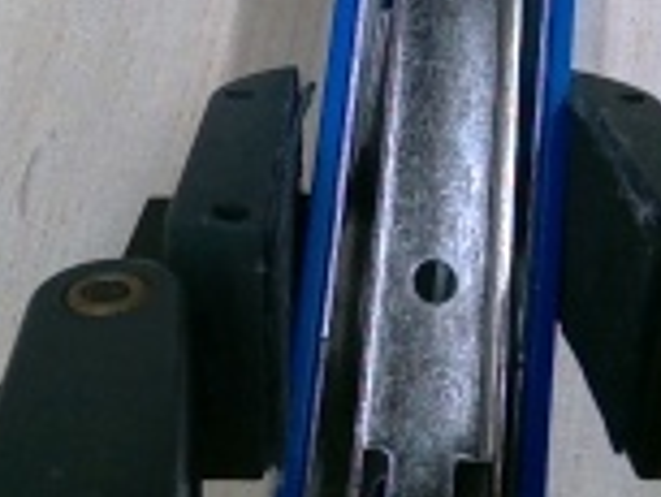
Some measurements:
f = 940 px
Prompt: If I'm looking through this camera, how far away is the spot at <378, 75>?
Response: Around 94 millimeters.

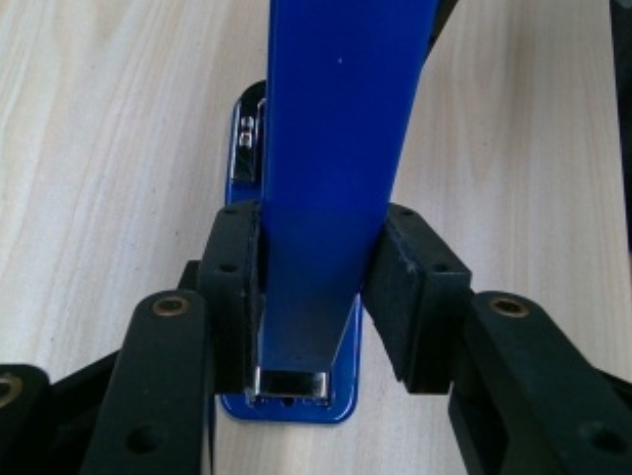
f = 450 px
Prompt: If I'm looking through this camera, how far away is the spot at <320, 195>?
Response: Around 84 millimeters.

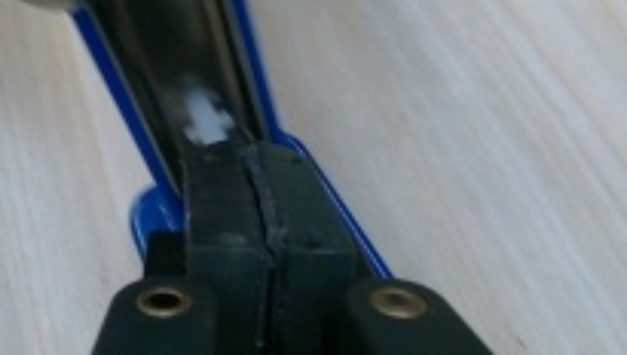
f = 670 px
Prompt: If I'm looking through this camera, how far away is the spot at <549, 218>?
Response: Around 173 millimeters.

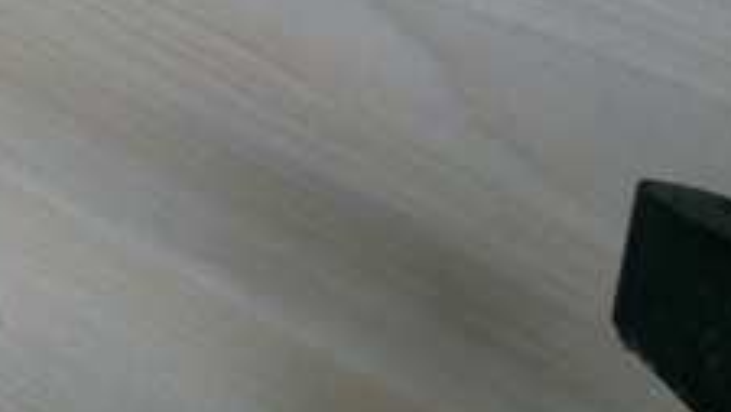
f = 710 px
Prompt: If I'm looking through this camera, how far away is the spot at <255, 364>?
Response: Around 140 millimeters.

